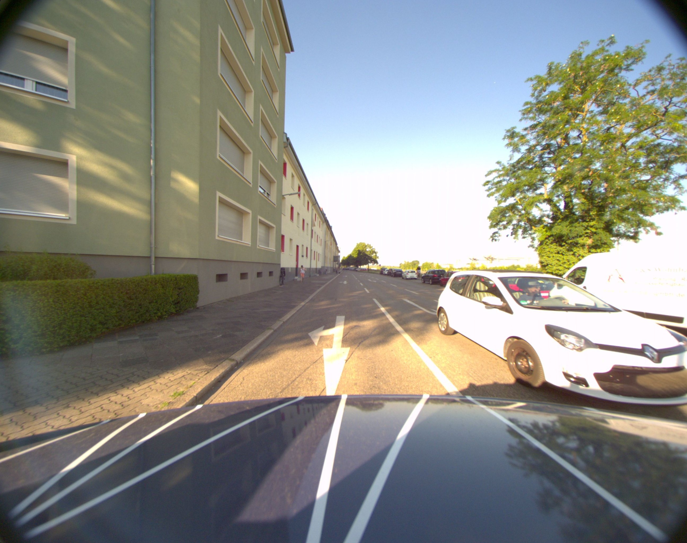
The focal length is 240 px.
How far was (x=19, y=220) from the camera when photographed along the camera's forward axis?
18.2 feet

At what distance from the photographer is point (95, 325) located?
171 inches

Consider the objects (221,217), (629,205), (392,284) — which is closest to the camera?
(221,217)

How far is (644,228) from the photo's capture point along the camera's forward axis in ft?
47.8

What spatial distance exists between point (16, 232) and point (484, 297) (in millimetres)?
10416

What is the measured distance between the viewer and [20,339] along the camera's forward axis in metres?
3.41

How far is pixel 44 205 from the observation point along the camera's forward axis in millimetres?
6032

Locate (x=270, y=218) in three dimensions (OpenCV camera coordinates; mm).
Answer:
(-4531, -3405, 14644)

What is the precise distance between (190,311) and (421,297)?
11.3m

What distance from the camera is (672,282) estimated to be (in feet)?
20.9

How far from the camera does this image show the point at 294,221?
73.7 feet

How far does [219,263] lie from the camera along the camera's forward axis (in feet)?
29.8

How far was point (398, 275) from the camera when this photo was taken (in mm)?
44784

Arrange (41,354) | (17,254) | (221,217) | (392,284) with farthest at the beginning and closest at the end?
(392,284) → (221,217) → (17,254) → (41,354)

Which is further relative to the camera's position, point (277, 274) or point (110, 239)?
point (277, 274)

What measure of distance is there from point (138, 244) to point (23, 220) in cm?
206

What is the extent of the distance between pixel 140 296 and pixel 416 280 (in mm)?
33573

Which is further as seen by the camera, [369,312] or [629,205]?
[629,205]

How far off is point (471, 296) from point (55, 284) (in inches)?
323

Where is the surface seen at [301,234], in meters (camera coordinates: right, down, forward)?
(-4.67, -4.25, 25.88)

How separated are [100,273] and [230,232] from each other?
4707 mm

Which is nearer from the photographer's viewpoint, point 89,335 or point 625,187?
point 89,335

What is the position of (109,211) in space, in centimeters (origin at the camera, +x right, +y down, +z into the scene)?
(-629, -167, 644)
